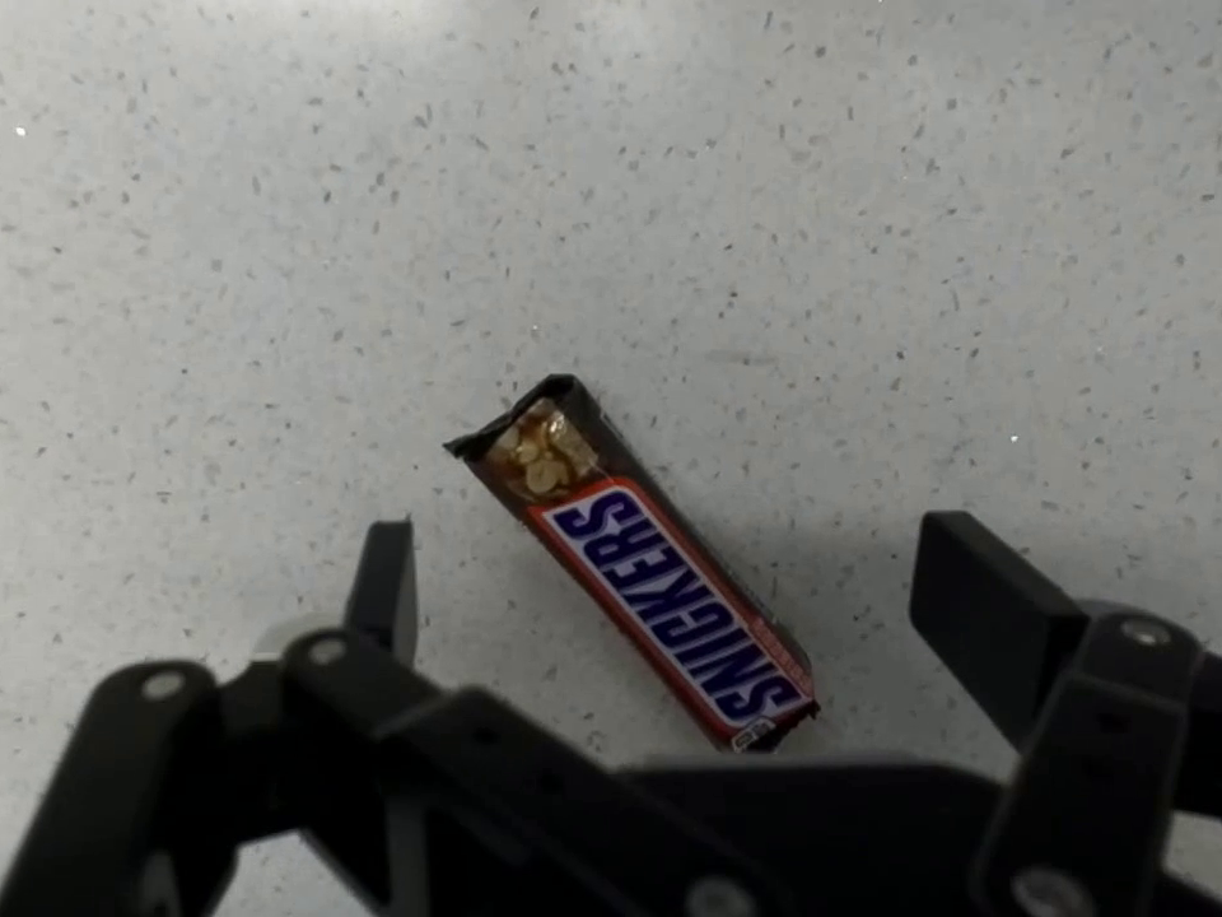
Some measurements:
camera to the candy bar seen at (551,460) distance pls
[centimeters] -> Its depth is about 22.1 centimeters.
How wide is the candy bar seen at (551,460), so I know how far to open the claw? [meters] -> I'd put it at 0.029 meters.
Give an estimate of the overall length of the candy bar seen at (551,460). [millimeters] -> I'd say 107 millimeters.
